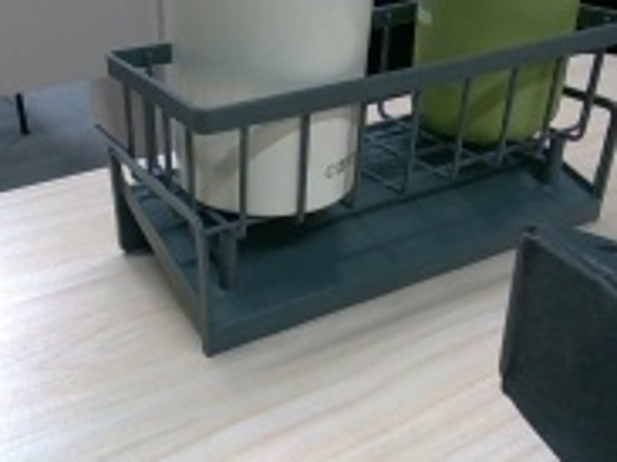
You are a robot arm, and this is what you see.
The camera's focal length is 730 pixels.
What's the range from the camera to the spot at column 5, row 426 (metres)? Just the number. 0.254
Between the spot at column 524, row 210 and the spot at column 102, row 359, what's closest to the camera? spot at column 102, row 359
How far would I have to move to get from the spot at column 524, row 210 to the spot at column 5, row 426 in a straight line (metres)? Just the number. 0.267
Need to know the nearer one: the spot at column 82, row 372 or the spot at column 493, row 318. spot at column 82, row 372
